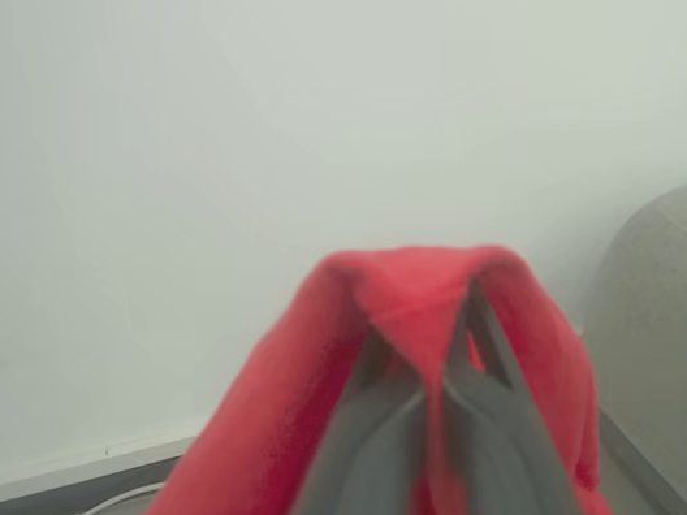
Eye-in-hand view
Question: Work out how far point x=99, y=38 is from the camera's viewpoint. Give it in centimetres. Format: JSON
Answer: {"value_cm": 53.6}

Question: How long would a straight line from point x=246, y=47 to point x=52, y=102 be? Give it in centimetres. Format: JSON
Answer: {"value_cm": 16.2}

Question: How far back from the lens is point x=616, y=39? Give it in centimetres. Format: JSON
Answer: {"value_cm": 63.5}

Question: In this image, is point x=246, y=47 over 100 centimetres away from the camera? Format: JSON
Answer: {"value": false}

